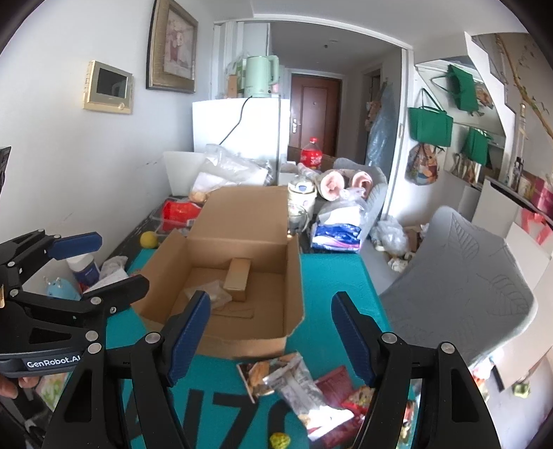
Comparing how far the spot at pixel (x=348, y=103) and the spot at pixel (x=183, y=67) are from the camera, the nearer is the spot at pixel (x=183, y=67).
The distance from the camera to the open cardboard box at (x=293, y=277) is 35.3 centimeters.
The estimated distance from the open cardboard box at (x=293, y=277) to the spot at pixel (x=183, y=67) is 110.8 centimeters.
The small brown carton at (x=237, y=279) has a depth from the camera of 42.9 centimeters.
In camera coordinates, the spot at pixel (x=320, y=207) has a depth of 71.9 centimeters.
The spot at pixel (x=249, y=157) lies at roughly 111.1 centimeters from the camera.
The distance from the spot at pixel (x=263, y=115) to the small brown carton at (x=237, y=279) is 88.4 centimeters.
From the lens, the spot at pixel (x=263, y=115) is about 100.6 centimeters away.
